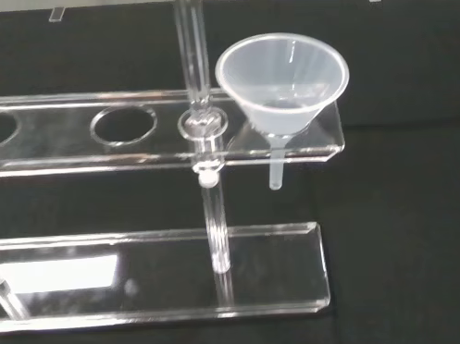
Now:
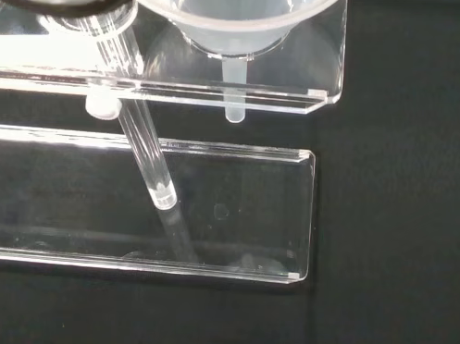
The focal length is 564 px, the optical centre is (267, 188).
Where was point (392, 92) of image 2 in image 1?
[362, 182]
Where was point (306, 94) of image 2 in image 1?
[324, 148]
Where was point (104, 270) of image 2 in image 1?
[185, 319]
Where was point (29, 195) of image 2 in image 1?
[123, 277]
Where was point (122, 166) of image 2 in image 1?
[186, 250]
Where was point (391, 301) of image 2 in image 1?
[391, 312]
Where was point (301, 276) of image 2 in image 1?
[325, 302]
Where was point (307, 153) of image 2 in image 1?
[314, 224]
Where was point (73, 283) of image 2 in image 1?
[165, 330]
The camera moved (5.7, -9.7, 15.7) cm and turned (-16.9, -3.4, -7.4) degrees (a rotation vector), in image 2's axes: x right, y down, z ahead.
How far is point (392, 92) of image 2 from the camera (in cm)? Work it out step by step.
Same point in image 1: (362, 182)
Lens distortion: small
Without the rotation = (362, 182) rotated by (16.9, 3.4, 7.4) degrees = (413, 25)
Disparity in y = 25 − 92 = -67 px
Pixels from centre = 25 − 188 = -163 px
Depth = (focal length × move down − pixels from centre × move ahead) ÷ disparity = (564 × (-9.7) − (-163) × 15.7) ÷ (-67) = (-5470.8 − (-2559.1)) ÷ (-67) = -2911.7 ÷ (-67) = 43.5 cm
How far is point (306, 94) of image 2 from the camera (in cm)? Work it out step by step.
Same point in image 1: (324, 148)
Lens distortion: small
Without the rotation = (324, 148) rotated by (16.9, 3.4, 7.4) degrees = (380, -18)
Disparity in y = -18 − 94 = -112 px
Pixels from centre = -18 − 188 = -206 px
Depth = (focal length × move down − pixels from centre × move ahead) ÷ disparity = (564 × (-9.7) − (-206) × 15.7) ÷ (-112) = (-5470.8 − (-3234.2)) ÷ (-112) = -2236.6 ÷ (-112) = 20.0 cm
